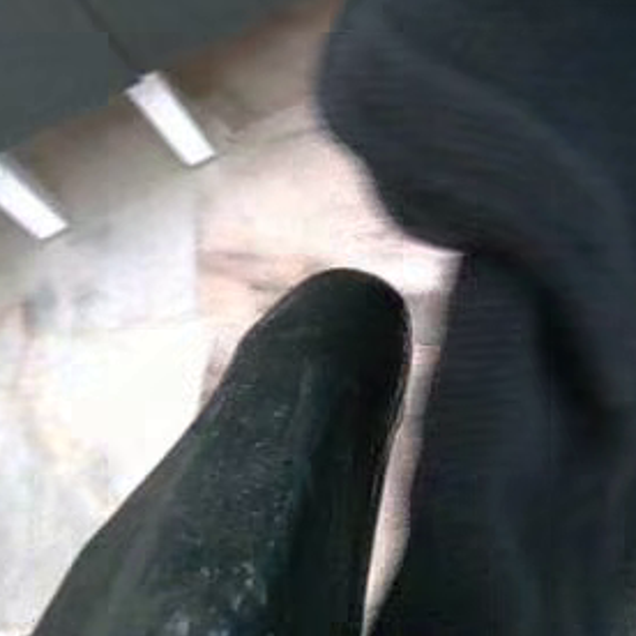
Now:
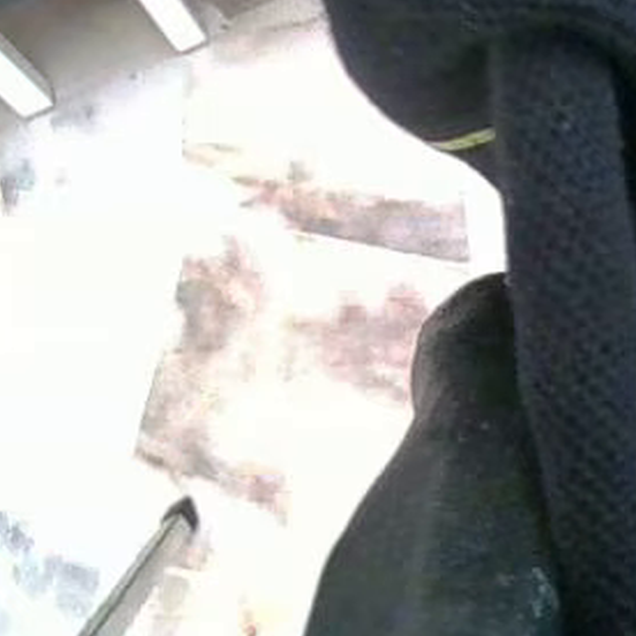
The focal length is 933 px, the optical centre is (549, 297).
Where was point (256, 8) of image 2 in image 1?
[260, 120]
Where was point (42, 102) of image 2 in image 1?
[58, 225]
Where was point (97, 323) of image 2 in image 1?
[124, 437]
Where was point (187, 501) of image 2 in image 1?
hidden
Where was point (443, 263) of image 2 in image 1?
hidden
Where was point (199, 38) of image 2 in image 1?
[207, 153]
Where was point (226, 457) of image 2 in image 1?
hidden
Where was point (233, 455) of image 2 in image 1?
hidden
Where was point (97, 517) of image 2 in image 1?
hidden
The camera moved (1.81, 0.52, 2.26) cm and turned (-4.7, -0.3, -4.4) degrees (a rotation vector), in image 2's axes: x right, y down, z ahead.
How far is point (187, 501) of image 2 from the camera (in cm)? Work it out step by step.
Match in image 1: hidden, so can't triangulate
Estimated depth ≈ 81.3 cm
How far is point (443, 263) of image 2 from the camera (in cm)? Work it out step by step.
Match in image 1: hidden, so can't triangulate
Estimated depth ≈ 88.1 cm
